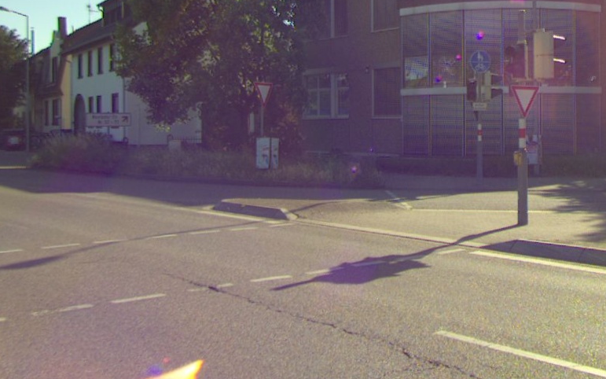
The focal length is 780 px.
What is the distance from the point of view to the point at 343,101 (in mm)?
40949

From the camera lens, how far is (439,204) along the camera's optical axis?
15049 millimetres

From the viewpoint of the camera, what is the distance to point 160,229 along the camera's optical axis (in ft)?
37.9

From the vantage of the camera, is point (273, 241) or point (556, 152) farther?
point (556, 152)

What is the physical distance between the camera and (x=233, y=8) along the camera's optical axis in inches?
1271

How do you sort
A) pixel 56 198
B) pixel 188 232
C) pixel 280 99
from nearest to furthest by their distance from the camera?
1. pixel 188 232
2. pixel 56 198
3. pixel 280 99

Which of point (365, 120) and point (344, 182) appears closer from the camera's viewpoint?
point (344, 182)

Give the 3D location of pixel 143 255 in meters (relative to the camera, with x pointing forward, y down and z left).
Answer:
(9.28, 0.70, 1.80)

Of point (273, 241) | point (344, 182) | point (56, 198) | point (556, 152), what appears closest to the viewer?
point (273, 241)

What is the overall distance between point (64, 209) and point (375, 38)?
2240 centimetres

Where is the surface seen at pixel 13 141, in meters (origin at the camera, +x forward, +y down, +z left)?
(53.73, -3.18, 18.87)

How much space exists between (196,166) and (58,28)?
41.7 meters

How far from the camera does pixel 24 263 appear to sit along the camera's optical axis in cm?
888

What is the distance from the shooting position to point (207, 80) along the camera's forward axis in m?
34.0

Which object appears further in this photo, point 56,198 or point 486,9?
point 486,9

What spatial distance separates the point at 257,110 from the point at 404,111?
10.9 meters

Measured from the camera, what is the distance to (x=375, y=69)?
1364 inches

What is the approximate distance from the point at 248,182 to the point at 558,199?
873 cm

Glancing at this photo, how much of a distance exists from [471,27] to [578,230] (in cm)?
2014

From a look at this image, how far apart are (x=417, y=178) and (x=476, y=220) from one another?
967 centimetres

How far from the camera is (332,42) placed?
37153 mm

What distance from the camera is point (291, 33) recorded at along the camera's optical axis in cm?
3343

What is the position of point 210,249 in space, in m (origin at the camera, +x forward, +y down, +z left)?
(9.69, 0.69, 1.09)
